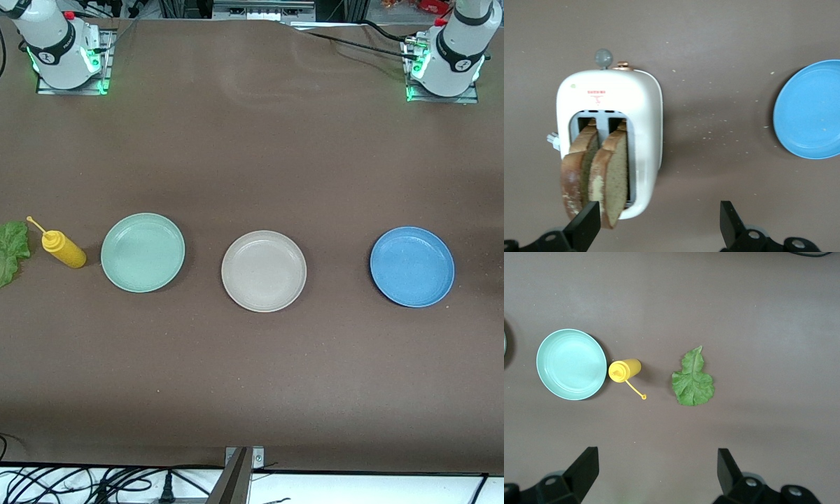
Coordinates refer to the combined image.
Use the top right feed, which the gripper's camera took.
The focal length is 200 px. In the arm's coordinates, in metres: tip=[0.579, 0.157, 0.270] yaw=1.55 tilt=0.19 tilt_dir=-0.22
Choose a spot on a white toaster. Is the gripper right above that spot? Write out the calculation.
White toaster: at (641, 104)
Where the gripper would land: (673, 121)
Gap right in the picture ≈ -0.035 m
Gap up in the picture ≈ 0.061 m
Picture right, in the arm's axes = (cos(yaw), sin(yaw)) = (cos(1.55), sin(1.55)) = (0.021, 1.000)
Picture up, in the arm's axes = (-sin(yaw), cos(yaw)) = (-1.000, 0.021)
Move = gap right · picture right + gap up · picture up = -0.035 · (0.021, 1.000) + 0.061 · (-1.000, 0.021) = (-0.062, -0.034) m
Goal = tip + move = (0.579, 0.157) + (-0.062, -0.034) = (0.517, 0.123) m
Length of the move = √((-0.062)² + (-0.034)²) = 0.071 m
Lined up (within 0.02 m)? 0.071 ≥ 0.02, so no
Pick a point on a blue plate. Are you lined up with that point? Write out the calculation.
Blue plate: at (811, 110)
Where the gripper would land: (673, 121)
Gap right in the picture ≈ 0.285 m
Gap up in the picture ≈ 0.019 m
Picture right, in the arm's axes = (cos(yaw), sin(yaw)) = (cos(1.55), sin(1.55)) = (0.021, 1.000)
Picture up, in the arm's axes = (-sin(yaw), cos(yaw)) = (-1.000, 0.021)
Move = gap right · picture right + gap up · picture up = 0.285 · (0.021, 1.000) + 0.019 · (-1.000, 0.021) = (-0.013, 0.285) m
Goal = tip + move = (0.579, 0.157) + (-0.013, 0.285) = (0.566, 0.442) m
Length of the move = √((-0.013)² + 0.285²) = 0.285 m
Lined up (within 0.02 m)? 0.285 ≥ 0.02, so no
